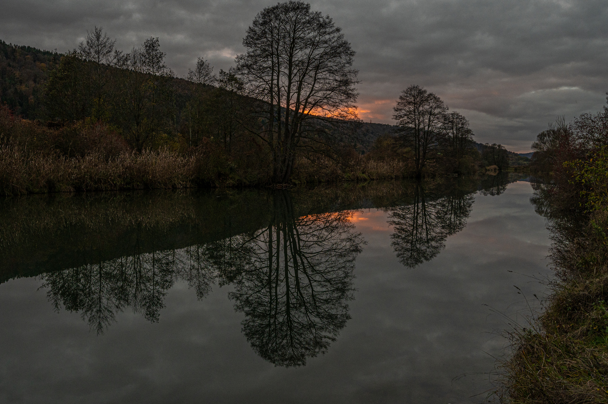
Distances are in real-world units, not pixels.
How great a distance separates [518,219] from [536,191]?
15772mm

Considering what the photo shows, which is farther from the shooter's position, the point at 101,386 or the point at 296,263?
the point at 296,263

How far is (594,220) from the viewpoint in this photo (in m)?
7.38

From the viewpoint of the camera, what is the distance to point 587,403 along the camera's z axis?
2076 millimetres

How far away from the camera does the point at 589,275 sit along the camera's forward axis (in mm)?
4912

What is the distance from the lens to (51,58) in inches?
1635

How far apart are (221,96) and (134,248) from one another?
21.2 metres

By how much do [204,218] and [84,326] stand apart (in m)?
7.27

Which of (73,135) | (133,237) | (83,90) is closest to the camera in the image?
(133,237)

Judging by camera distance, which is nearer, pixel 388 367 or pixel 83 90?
pixel 388 367

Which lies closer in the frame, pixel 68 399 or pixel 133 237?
pixel 68 399

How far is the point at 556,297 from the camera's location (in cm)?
428

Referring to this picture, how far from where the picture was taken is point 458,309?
4333mm

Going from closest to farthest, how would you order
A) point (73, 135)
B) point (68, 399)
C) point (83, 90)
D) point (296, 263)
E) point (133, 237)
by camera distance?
point (68, 399) < point (296, 263) < point (133, 237) < point (73, 135) < point (83, 90)

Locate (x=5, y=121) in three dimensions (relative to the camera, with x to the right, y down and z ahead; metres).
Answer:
(-13.25, -3.57, 16.95)

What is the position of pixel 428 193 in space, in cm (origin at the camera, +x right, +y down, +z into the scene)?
(759, -51, 2272)

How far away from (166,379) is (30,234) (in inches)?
287

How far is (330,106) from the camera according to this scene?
22.3 metres

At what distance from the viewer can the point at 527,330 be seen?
132 inches

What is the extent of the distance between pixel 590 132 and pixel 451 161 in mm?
48441

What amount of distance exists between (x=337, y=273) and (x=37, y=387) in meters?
3.91

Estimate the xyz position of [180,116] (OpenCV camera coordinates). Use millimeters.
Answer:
(-12510, -8695, 38417)

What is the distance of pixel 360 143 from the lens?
23.6m
